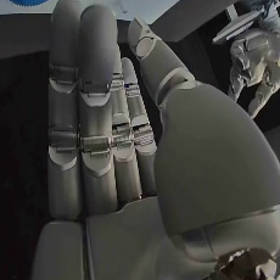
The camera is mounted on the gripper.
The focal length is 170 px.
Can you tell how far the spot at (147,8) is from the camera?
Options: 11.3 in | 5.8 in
11.3 in
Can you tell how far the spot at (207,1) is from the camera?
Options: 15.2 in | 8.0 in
15.2 in
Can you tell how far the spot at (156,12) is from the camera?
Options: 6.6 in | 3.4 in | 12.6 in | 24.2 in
12.6 in
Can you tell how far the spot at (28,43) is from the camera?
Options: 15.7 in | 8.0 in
8.0 in
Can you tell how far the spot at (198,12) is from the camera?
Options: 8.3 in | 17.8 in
17.8 in
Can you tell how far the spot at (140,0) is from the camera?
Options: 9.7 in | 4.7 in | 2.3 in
9.7 in
